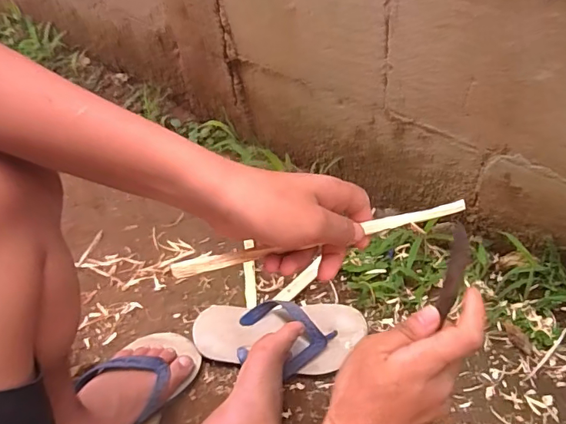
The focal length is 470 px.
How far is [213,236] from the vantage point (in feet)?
2.836

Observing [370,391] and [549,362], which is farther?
[549,362]

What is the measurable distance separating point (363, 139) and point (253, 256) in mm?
454

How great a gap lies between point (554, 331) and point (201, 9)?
725 millimetres

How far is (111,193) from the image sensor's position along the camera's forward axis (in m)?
0.979

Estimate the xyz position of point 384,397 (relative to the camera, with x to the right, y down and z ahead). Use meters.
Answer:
(0.070, 0.127, 0.310)

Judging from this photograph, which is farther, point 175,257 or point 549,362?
point 175,257

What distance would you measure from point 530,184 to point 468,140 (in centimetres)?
9.5

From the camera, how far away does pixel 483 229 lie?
26.67 inches

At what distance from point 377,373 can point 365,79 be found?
1.498ft

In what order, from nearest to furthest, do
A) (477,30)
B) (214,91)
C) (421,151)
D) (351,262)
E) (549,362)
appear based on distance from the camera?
(477,30)
(549,362)
(421,151)
(351,262)
(214,91)

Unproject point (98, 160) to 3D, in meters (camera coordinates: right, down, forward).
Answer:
(-0.113, -0.031, 0.303)

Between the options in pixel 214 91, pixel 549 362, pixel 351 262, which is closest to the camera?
pixel 549 362

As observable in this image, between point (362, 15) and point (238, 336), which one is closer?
point (362, 15)

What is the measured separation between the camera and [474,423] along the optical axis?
551 mm

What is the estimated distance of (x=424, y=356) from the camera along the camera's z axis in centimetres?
31.0

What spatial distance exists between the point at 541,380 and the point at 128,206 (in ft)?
2.553

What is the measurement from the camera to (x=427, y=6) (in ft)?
1.710

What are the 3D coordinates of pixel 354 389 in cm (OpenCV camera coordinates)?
(5.0, 12.5, 32.1)

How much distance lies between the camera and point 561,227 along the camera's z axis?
0.583 meters

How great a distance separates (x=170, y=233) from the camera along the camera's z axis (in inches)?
34.29

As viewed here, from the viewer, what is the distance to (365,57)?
0.634m

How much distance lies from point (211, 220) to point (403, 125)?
0.434 m
